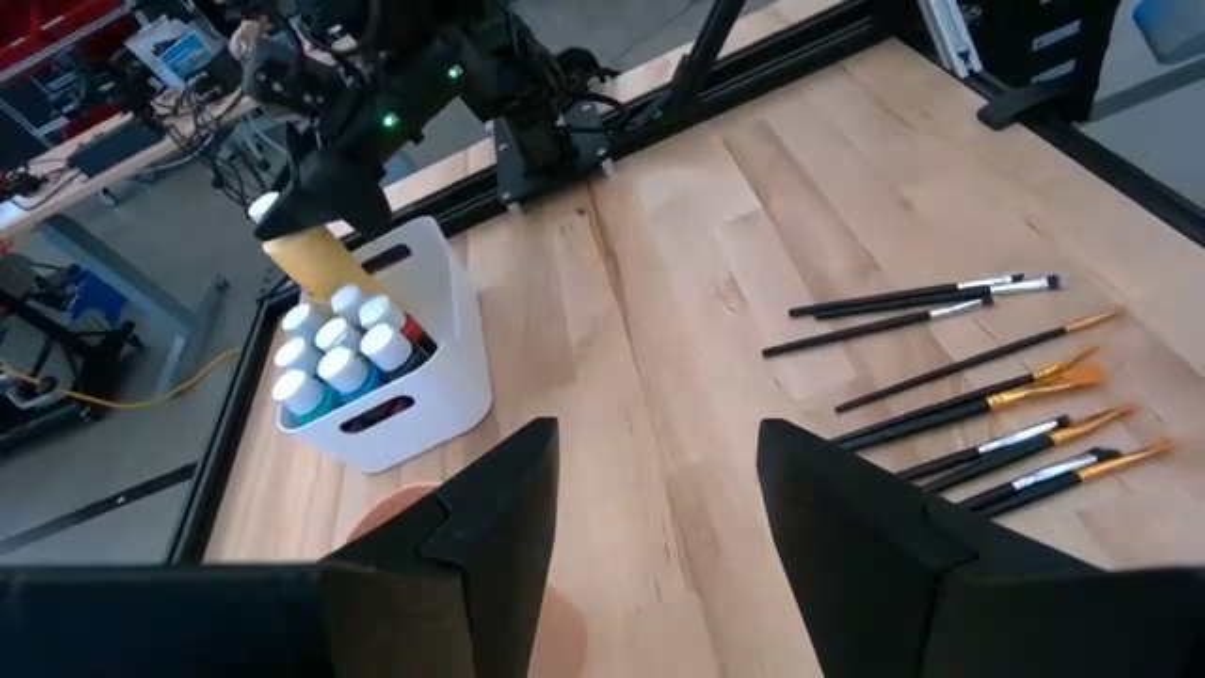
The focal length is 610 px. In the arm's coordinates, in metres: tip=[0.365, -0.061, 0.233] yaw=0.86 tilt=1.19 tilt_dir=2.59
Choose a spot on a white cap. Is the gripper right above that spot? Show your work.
White cap: at (345, 366)
Spot straight below the gripper: below the image
Offset right in the image ≈ -0.251 m
Offset up in the image ≈ 0.223 m
Image right, in the arm's axes = (cos(yaw), sin(yaw)) = (cos(0.86), sin(0.86)) = (0.652, 0.758)
Image up, in the arm's axes = (-sin(yaw), cos(yaw)) = (-0.758, 0.652)
Move = offset right × image right + offset up × image up = -0.251 × (0.652, 0.758) + 0.223 × (-0.758, 0.652) = (-0.333, -0.045) m
New position = tip + move = (0.365, -0.061) + (-0.333, -0.045) = (0.032, -0.106) m
Distance to move = √((-0.333)² + (-0.045)²) = 0.336 m
Lined up (within 0.02 m)? 0.336 ≥ 0.02, so no
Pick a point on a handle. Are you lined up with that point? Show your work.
Handle: at (910, 319)
Spot straight below the gripper: below the image
Offset right in the image ≈ 0.108 m
Offset up in the image ≈ 0.221 m
Image right, in the arm's axes = (cos(yaw), sin(yaw)) = (cos(0.86), sin(0.86)) = (0.652, 0.758)
Image up, in the arm's axes = (-sin(yaw), cos(yaw)) = (-0.758, 0.652)
Move = offset right × image right + offset up × image up = 0.108 × (0.652, 0.758) + 0.221 × (-0.758, 0.652) = (-0.097, 0.226) m
New position = tip + move = (0.365, -0.061) + (-0.097, 0.226) = (0.268, 0.165) m
Distance to move = √((-0.097)² + 0.226²) = 0.246 m
Lined up (within 0.02 m)? 0.246 ≥ 0.02, so no
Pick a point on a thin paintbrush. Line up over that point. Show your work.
Thin paintbrush: at (1098, 319)
Spot straight below the gripper: below the image
Offset right in the image ≈ 0.198 m
Offset up in the image ≈ 0.189 m
Image right, in the arm's axes = (cos(yaw), sin(yaw)) = (cos(0.86), sin(0.86)) = (0.652, 0.758)
Image up, in the arm's axes = (-sin(yaw), cos(yaw)) = (-0.758, 0.652)
Move = offset right × image right + offset up × image up = 0.198 × (0.652, 0.758) + 0.189 × (-0.758, 0.652) = (-0.014, 0.273) m
New position = tip + move = (0.365, -0.061) + (-0.014, 0.273) = (0.351, 0.212) m
Distance to move = √((-0.014)² + 0.273²) = 0.273 m
Lined up to begin with (within 0.02 m)? 0.273 ≥ 0.02, so no
